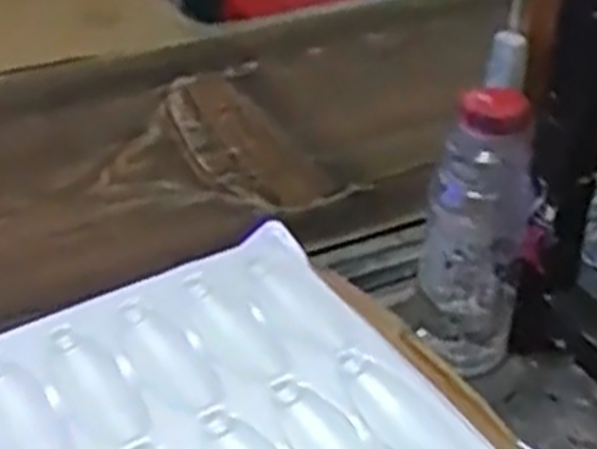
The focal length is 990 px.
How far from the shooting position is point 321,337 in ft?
2.171

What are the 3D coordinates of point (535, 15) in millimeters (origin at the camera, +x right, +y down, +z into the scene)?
(140, -124, 598)

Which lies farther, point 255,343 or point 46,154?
point 46,154

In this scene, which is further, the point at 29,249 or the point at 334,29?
the point at 334,29

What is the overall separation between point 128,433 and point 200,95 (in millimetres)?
576

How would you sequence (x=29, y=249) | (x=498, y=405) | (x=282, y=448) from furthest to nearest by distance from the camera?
(x=29, y=249), (x=498, y=405), (x=282, y=448)

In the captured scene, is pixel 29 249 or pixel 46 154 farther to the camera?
pixel 46 154

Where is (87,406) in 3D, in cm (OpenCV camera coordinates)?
(-13.1, 11.3, 60.7)

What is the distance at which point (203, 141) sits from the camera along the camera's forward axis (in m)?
1.041

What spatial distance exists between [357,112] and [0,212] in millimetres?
454

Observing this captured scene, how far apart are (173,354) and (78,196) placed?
1.070ft

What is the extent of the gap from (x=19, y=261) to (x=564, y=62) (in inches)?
19.47

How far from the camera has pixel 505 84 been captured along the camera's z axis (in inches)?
24.56

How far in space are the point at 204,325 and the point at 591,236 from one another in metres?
0.262

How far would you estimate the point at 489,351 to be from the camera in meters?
0.693

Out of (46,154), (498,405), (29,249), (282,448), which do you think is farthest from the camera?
(46,154)

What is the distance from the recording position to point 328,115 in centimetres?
117.2

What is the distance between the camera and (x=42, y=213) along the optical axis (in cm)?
90.4

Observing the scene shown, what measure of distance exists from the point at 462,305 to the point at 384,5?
657mm

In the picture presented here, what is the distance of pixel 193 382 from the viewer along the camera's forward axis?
0.624 meters

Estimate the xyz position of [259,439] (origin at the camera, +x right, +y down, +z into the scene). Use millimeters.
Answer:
(-23, 129, 593)

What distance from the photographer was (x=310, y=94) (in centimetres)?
117.0

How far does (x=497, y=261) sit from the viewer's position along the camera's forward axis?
644 mm
